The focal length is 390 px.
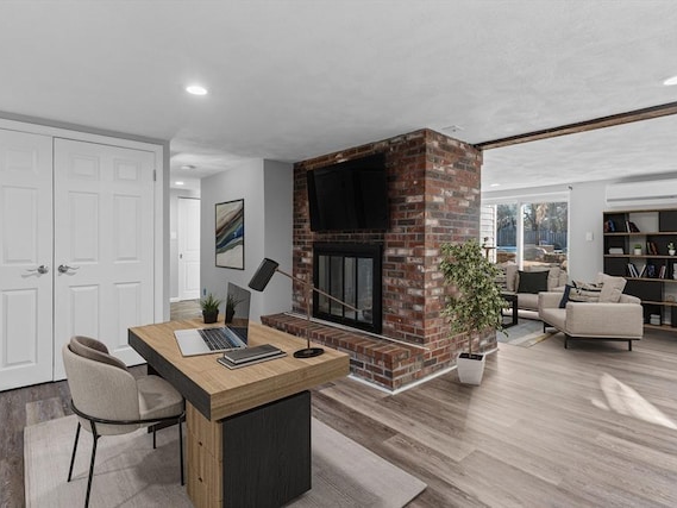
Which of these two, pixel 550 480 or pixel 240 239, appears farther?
pixel 240 239

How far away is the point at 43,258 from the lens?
334cm

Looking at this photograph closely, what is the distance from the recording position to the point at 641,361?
13.4ft

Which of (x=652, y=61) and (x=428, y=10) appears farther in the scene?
(x=652, y=61)

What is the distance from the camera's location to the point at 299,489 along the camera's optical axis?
6.09ft

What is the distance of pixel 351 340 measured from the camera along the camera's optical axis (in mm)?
3694

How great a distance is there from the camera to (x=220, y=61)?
221 cm

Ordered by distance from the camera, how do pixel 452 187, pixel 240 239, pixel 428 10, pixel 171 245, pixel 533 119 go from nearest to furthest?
pixel 428 10
pixel 533 119
pixel 452 187
pixel 240 239
pixel 171 245

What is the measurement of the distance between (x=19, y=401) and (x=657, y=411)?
4.83m

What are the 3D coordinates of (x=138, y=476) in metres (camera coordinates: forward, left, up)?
(2.08, 1.06, -1.18)

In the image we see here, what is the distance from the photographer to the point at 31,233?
3.29m

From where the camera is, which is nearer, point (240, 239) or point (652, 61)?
point (652, 61)

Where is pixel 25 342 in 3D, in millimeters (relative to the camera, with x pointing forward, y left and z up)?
(3298, 2616, -736)

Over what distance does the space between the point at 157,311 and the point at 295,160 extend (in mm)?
2344

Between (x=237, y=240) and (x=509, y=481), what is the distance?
420cm

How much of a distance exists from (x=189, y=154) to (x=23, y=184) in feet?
5.59

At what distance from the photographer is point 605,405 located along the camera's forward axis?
117 inches

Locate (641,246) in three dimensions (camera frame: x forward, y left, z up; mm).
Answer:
(5781, -4577, 108)

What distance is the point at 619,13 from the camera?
1717 millimetres

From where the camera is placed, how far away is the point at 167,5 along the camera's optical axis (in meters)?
1.70

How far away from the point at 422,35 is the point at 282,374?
68.4 inches

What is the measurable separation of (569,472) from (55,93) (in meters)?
4.03

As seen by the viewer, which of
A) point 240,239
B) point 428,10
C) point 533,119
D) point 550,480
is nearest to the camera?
point 428,10
